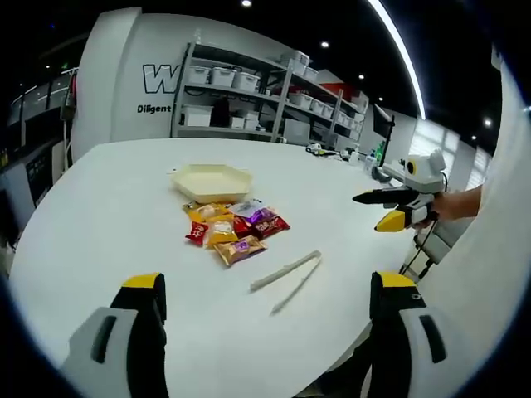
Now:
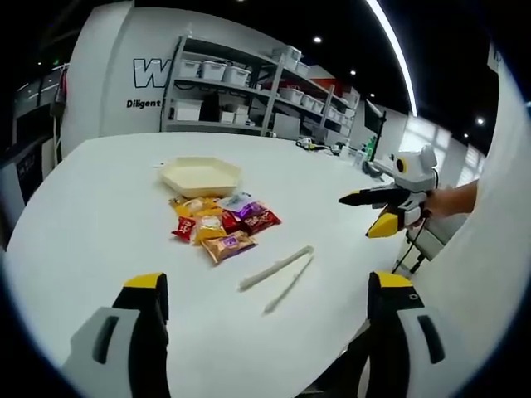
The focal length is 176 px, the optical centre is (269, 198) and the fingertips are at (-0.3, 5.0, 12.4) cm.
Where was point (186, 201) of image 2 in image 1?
[199, 207]
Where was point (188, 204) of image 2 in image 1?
[201, 210]
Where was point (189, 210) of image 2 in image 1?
[202, 215]
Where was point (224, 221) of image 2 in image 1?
[235, 226]
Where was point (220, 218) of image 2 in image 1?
[232, 223]
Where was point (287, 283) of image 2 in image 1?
[295, 285]
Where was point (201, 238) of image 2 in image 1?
[213, 242]
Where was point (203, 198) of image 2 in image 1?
[215, 204]
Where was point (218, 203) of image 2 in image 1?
[230, 209]
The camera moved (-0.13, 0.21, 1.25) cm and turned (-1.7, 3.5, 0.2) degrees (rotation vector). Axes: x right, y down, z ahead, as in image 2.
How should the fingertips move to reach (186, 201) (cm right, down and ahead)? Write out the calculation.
In image 1: (199, 207)
Lens distortion: small
With the camera's turn undone = (199, 207) rotated by (1.7, -3.5, -0.2) degrees = (186, 202)
Parallax in y = 202 − 201 = 1 px, too small to triangulate
Depth ≈ 31.9 cm
Right of the camera ≈ -16.3 cm
Down from the camera ≈ 0.6 cm
Offset = (right, down, depth) − fingertips = (-16.3, 0.6, 31.9) − (-0.3, 5.0, 12.4) = (-16.0, -4.4, 19.5) cm
Would the fingertips close on that exact spot? no
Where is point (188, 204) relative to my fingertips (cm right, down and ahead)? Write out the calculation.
In image 1: (201, 210)
Lens distortion: small
With the camera's turn undone = (201, 210) rotated by (1.7, -3.5, -0.2) degrees = (188, 205)
Parallax in y = 205 − 204 = 1 px, too small to triangulate
Depth ≈ 29.8 cm
Right of the camera ≈ -14.7 cm
Down from the camera ≈ 1.0 cm
Offset = (right, down, depth) − fingertips = (-14.7, 1.0, 29.8) − (-0.3, 5.0, 12.4) = (-14.4, -4.0, 17.4) cm
Would the fingertips close on that exact spot? no
